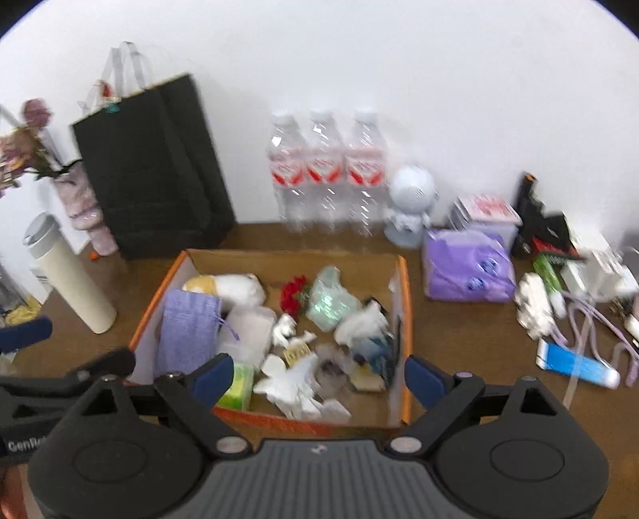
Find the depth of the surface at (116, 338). 409 mm
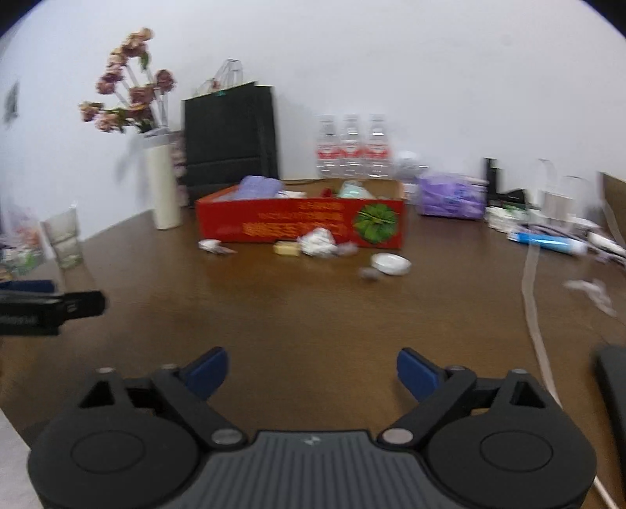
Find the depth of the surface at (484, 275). 318 mm
